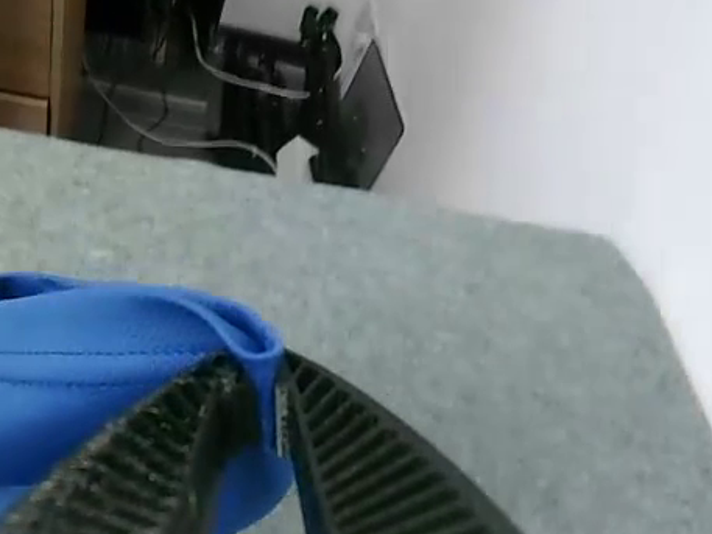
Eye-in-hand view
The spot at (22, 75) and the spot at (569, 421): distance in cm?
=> 101.8 cm
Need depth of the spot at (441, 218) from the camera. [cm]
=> 58.3 cm
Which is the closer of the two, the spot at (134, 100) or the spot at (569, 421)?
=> The spot at (569, 421)
